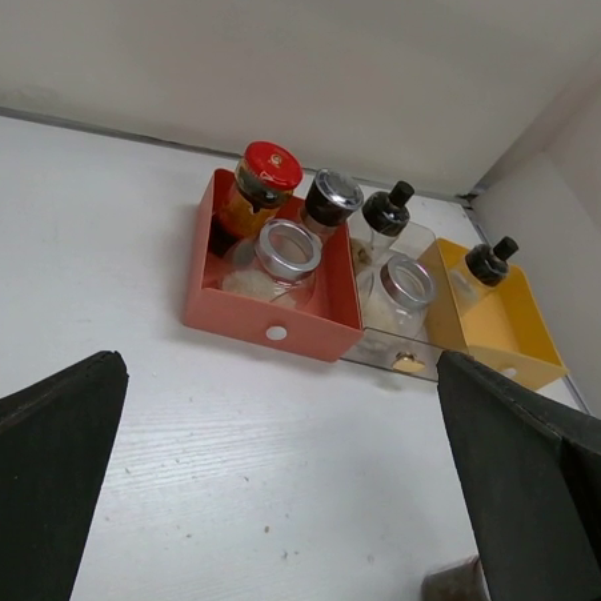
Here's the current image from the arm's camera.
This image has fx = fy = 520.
Taking its longest dimension, the red-capped jar measures about 13.6 cm.
The red-capped jar measures 5.5 cm across.
Of the red-capped jar and the black cap at (399,196), the one farther from the camera is the black cap.
